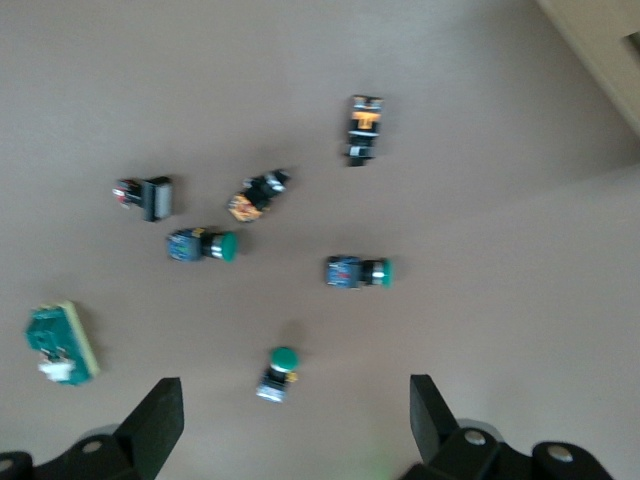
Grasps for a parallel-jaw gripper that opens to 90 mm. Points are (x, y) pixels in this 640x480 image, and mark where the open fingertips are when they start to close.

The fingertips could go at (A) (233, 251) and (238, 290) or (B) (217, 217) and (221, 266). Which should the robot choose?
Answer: B

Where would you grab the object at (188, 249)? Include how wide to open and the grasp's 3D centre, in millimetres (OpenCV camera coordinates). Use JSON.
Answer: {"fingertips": [[203, 220], [208, 261]], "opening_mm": 56, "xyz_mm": [-148, 0, 491]}

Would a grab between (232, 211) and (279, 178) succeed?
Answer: No

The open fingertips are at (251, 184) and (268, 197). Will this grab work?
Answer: No

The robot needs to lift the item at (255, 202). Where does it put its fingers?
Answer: [[240, 174], [278, 206]]

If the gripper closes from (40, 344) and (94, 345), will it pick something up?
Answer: Yes

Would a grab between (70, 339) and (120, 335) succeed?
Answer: No

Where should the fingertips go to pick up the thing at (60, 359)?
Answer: [[24, 323], [84, 319]]

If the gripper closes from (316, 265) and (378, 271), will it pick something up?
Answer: No

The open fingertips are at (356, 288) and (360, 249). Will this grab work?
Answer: Yes

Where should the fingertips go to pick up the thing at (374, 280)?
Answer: [[356, 294], [357, 241]]

